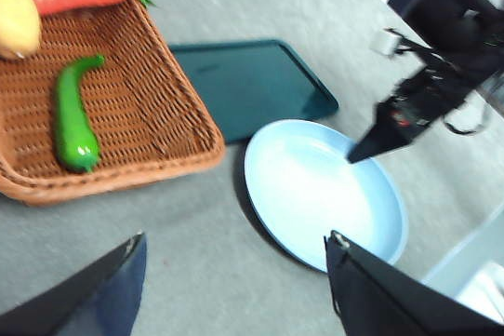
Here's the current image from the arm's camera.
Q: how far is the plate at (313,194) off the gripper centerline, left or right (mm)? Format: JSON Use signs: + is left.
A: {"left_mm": -90}
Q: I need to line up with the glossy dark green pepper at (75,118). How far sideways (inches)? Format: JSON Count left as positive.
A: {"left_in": 5.3}
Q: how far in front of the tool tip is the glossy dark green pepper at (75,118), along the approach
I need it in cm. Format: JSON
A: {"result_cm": 22.9}
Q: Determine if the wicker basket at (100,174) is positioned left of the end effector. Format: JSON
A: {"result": true}
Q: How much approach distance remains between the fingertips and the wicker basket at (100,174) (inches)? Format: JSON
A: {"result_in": 6.6}
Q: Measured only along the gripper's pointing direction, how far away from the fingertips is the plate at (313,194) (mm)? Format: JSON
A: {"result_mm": 336}
